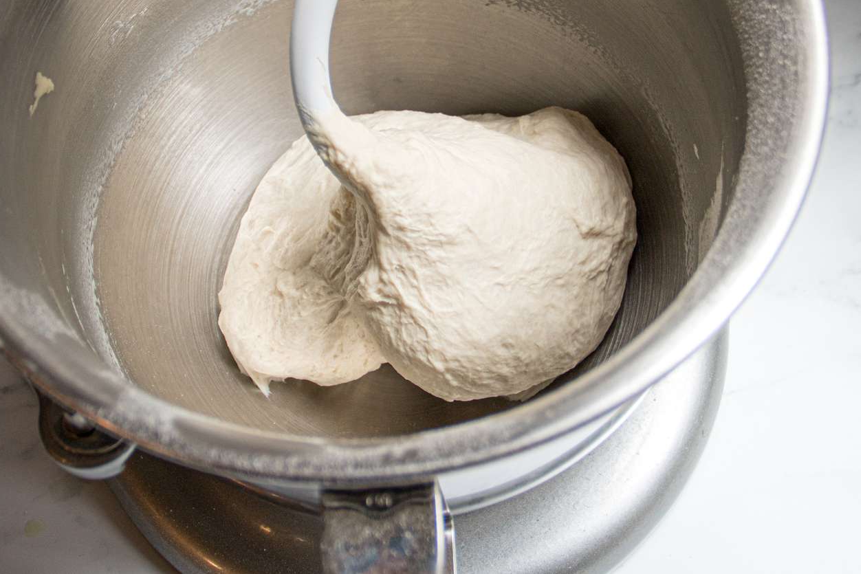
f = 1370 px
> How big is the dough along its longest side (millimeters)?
approx. 130 millimeters
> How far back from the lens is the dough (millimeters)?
approx. 419 millimeters
